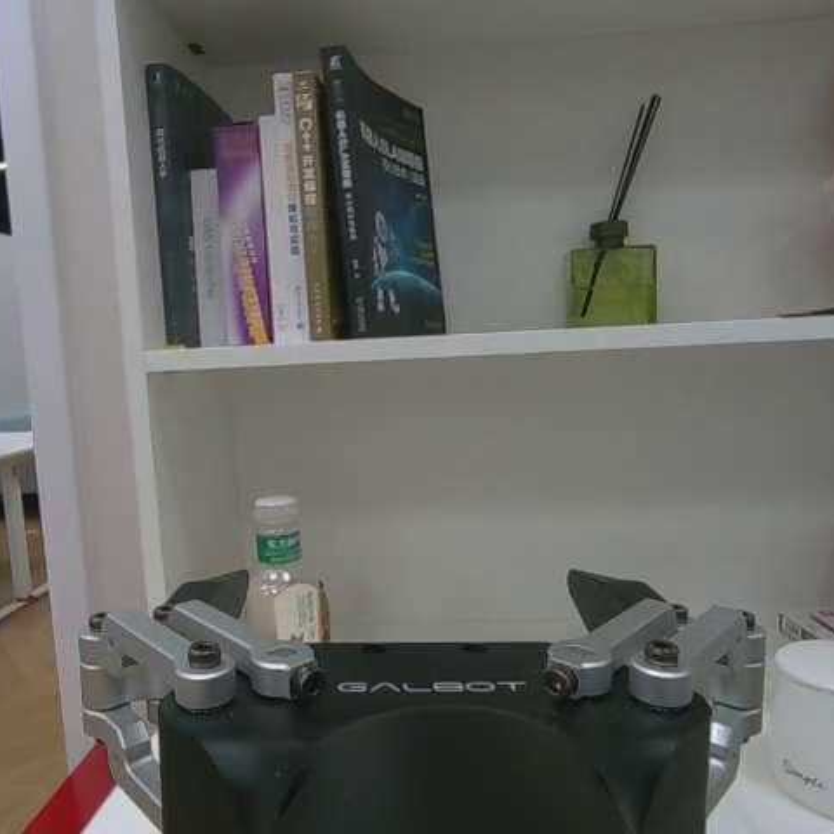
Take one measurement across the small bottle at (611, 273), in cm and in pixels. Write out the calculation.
True span ≈ 9.1 cm
Edges: (570, 273), (655, 273)
Span in the image = 655 - 570 = 85 px
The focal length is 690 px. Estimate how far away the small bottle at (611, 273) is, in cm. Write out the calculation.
Depth = focal length * true span / span in the image = 690 * 9.1 / 85 = 73.9 cm
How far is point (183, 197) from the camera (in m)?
0.640
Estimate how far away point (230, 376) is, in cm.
83.5
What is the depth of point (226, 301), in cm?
65.0
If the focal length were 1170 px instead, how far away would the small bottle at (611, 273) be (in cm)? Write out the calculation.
Depth = focal length * true span / span in the image = 1170 * 9.1 / 85 = 125.3 cm
